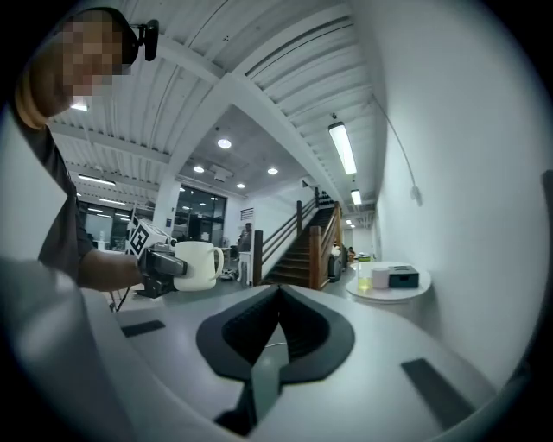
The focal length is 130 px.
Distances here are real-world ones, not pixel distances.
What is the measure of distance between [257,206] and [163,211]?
2.231 metres

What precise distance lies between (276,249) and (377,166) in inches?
126.21

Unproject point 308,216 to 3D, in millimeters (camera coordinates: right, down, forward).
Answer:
(1382, -212, 5865)

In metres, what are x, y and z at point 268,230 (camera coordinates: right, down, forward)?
(-0.286, 0.254, 3.576)

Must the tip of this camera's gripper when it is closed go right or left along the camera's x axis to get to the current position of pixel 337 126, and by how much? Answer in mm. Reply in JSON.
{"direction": "right", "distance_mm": 673}

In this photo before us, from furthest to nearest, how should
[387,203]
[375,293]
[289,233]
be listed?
[289,233] → [387,203] → [375,293]

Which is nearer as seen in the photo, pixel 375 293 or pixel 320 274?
pixel 375 293

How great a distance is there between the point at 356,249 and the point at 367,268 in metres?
6.753

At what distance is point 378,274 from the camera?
53.6cm

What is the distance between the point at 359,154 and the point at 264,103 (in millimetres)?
1946

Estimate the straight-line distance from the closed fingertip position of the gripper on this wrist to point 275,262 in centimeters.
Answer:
357.9

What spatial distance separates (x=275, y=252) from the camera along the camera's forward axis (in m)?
3.582

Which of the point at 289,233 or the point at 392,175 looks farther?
the point at 289,233

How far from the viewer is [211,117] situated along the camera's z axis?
4.021ft

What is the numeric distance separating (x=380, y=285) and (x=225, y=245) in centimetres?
723.4

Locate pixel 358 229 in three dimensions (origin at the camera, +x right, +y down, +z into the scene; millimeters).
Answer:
(4188, 439, 6261)

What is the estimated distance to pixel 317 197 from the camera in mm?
6924

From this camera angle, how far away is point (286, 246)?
4.105 m

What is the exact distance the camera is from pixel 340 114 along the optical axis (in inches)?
53.58

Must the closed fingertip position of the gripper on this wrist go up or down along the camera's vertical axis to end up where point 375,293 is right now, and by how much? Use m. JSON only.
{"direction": "down", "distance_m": 0.280}

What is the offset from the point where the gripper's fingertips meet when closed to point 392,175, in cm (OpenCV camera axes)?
(149.6, -64.5, 122.9)

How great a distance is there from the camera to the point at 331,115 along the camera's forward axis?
140.4 centimetres

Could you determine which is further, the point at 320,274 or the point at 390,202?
the point at 320,274

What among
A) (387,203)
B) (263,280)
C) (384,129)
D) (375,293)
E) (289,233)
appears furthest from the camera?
(289,233)

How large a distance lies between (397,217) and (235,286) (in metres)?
3.450

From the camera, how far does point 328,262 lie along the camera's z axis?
10.421ft

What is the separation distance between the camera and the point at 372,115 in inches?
49.16
